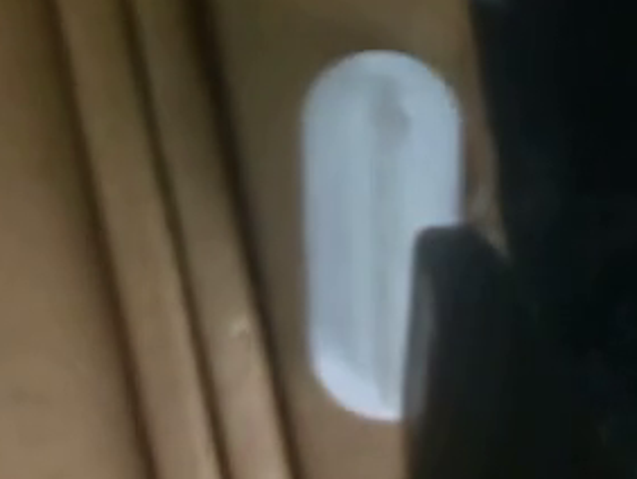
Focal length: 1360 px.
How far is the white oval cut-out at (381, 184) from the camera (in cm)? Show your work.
True size: about 4.1 cm
Endpoints: (381, 50), (381, 421)
Apparent size = 421 - 50 = 371 px
Depth = focal length * true size / apparent size = 1360 * 4.1 / 371 = 15.0 cm
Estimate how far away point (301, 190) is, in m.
0.147
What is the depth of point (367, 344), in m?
0.147
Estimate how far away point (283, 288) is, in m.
0.149
